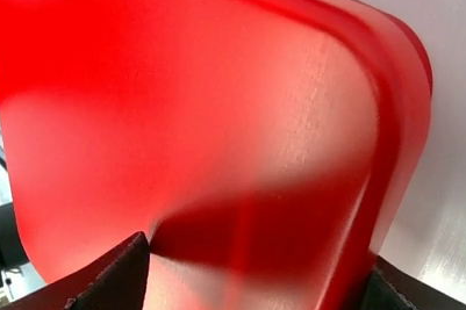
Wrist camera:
The glossy round-cornered red lid lies roughly 56 mm from the fingertips.
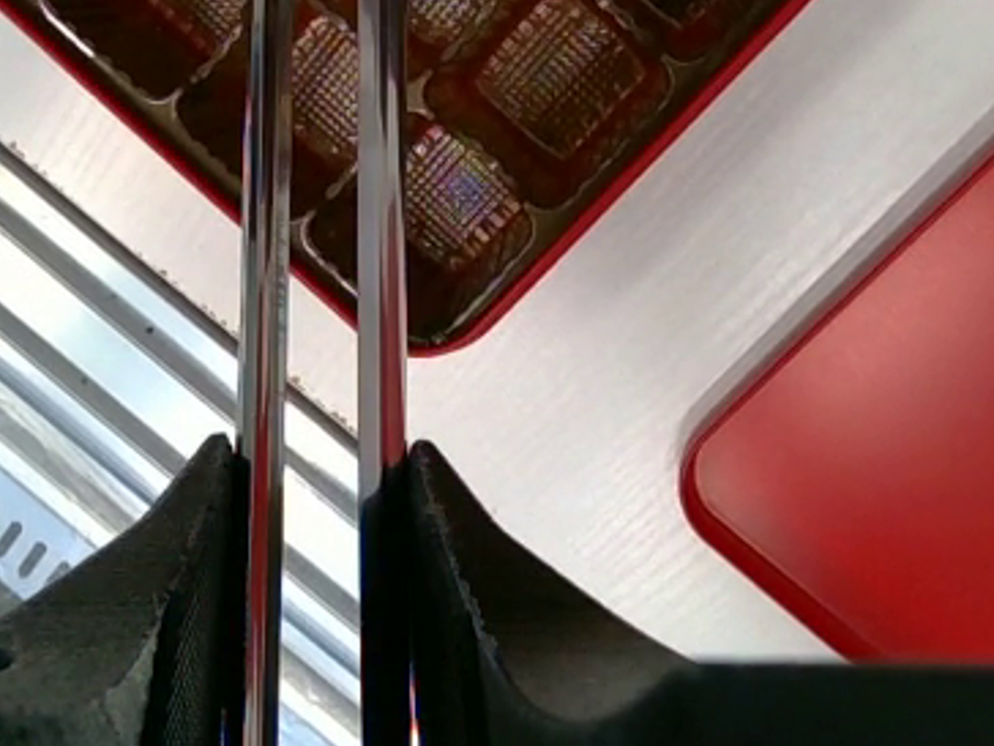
The glossy round-cornered red lid lies roughly 210 mm from the fingertips.
